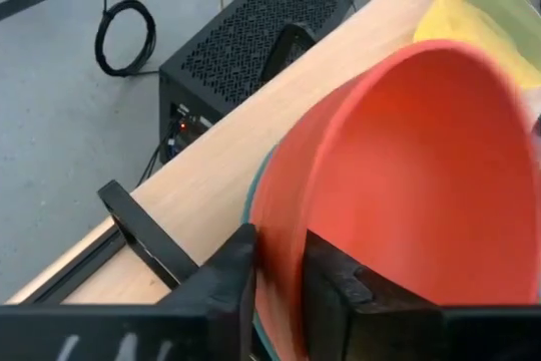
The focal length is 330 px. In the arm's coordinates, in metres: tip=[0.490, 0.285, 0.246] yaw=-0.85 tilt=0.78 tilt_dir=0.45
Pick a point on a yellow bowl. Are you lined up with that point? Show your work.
Yellow bowl: at (501, 25)
Spot straight below the gripper: (275, 240)
Gap right in the picture ≈ 0.242 m
Gap up in the picture ≈ 0.219 m
Picture right, in the arm's axes = (cos(yaw), sin(yaw)) = (cos(-0.85), sin(-0.85)) = (0.660, -0.751)
Picture up, in the arm's axes = (-sin(yaw), cos(yaw)) = (0.751, 0.660)
Move = gap right × picture right + gap up × picture up = 0.242 × (0.660, -0.751) + 0.219 × (0.751, 0.660) = (0.324, -0.037) m
Goal = tip + move = (0.490, 0.285) + (0.324, -0.037) = (0.814, 0.248) m
Length of the move = √(0.324² + (-0.037)²) = 0.326 m
Lined up (within 0.02 m)? 0.326 ≥ 0.02, so no
